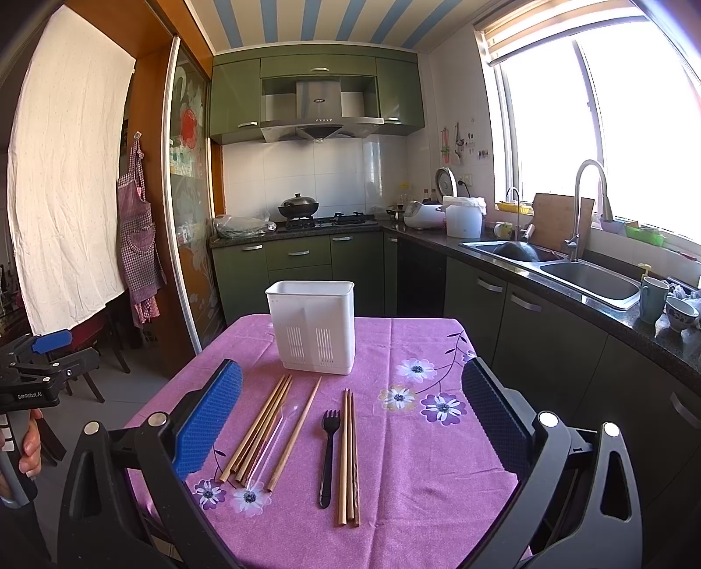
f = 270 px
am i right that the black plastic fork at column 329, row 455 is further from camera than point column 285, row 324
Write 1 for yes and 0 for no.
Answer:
0
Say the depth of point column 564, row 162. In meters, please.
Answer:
It's roughly 0.956m from the lens.
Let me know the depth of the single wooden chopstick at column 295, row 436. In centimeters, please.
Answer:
It's 33.0cm away.
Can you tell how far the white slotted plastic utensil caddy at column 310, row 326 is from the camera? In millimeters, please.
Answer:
Its depth is about 439mm.
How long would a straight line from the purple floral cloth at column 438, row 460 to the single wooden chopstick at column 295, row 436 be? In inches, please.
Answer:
approx 7.7in
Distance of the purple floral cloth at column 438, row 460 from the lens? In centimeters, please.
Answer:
The camera is 27.7cm from the purple floral cloth at column 438, row 460.
